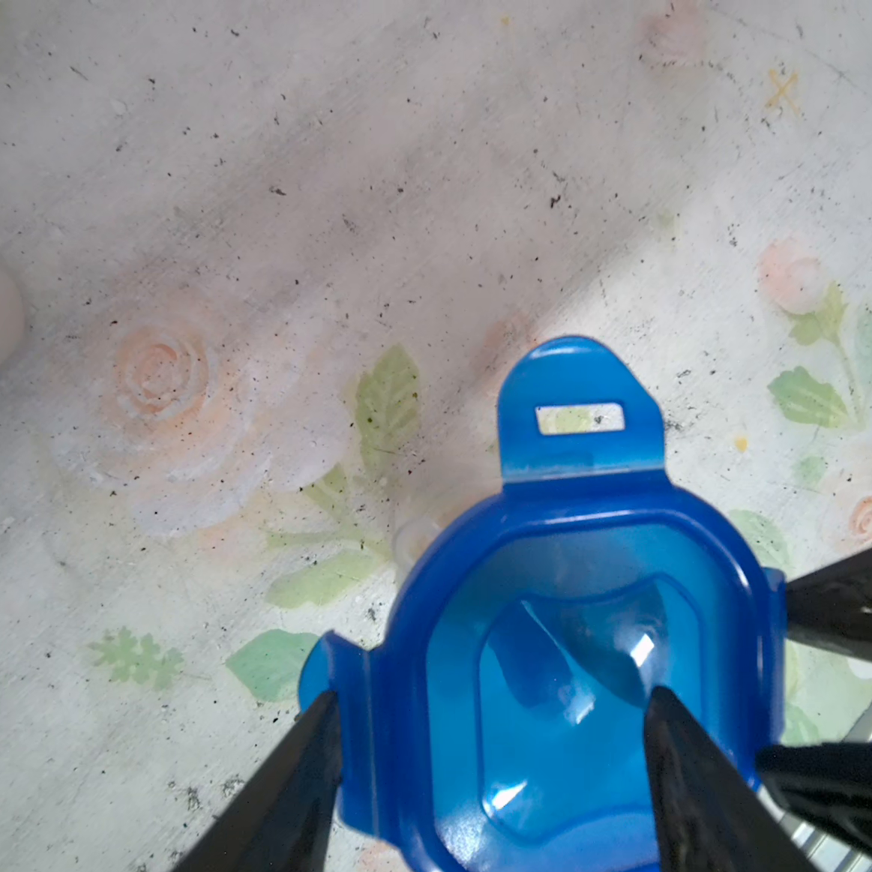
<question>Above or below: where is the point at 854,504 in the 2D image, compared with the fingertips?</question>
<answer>In the 2D image, the point at 854,504 is above the fingertips.</answer>
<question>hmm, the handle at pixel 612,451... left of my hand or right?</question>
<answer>Right, no doubt.</answer>
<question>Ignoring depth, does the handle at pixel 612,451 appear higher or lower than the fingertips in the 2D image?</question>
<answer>The handle at pixel 612,451 is higher in the 2D image.</answer>
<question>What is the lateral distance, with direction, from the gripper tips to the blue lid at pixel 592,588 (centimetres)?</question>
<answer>Probably 1.9 cm right.</answer>
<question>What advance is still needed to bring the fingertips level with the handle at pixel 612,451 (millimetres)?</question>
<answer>Around 27 mm to go.</answer>
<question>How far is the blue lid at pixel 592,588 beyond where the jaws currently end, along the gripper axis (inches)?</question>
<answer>Around 0.6 in forward.</answer>
